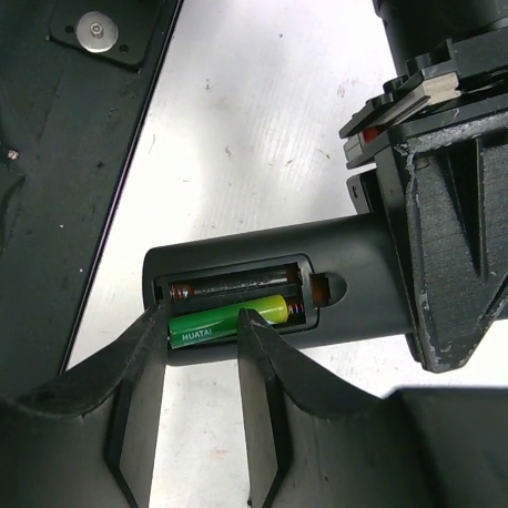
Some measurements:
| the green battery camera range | 15 centimeters |
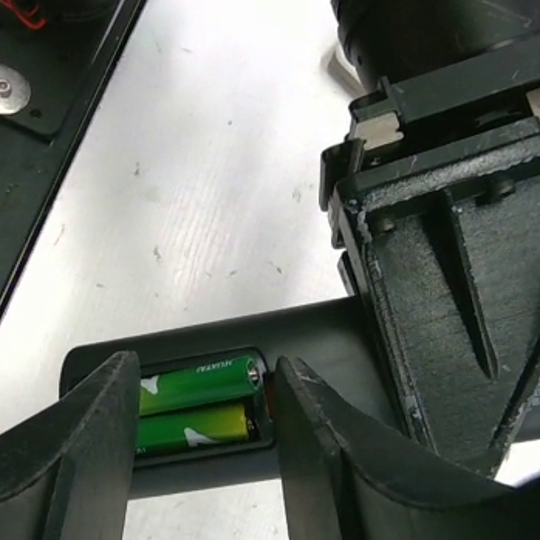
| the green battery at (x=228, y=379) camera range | 16 centimeters |
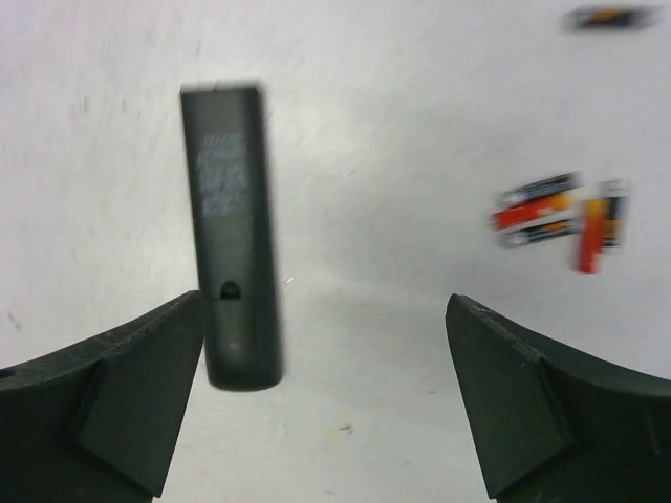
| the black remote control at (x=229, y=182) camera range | 24 centimeters |
